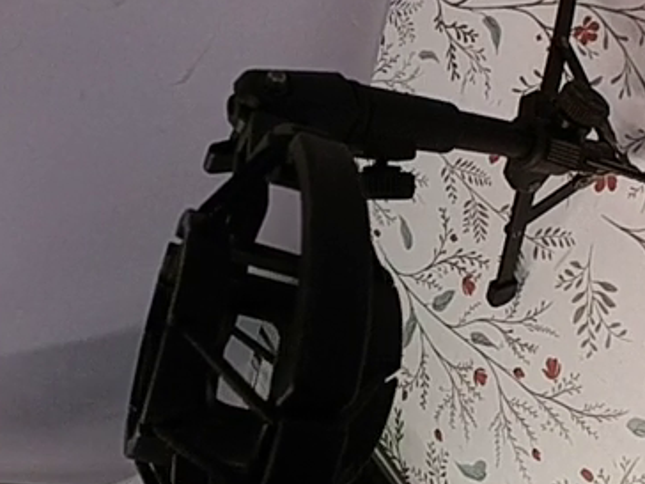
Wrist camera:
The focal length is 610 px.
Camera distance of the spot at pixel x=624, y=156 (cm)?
Roughly 26.5 cm from the viewpoint.
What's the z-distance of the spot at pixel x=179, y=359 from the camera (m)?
The spot at pixel x=179, y=359 sits about 0.113 m away.
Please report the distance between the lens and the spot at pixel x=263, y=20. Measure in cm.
It's 48.6 cm away.
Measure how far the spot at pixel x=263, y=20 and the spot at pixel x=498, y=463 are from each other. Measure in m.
Approximately 0.385 m.
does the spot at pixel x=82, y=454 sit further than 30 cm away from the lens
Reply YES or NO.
YES
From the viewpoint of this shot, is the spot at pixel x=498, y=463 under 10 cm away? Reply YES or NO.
NO
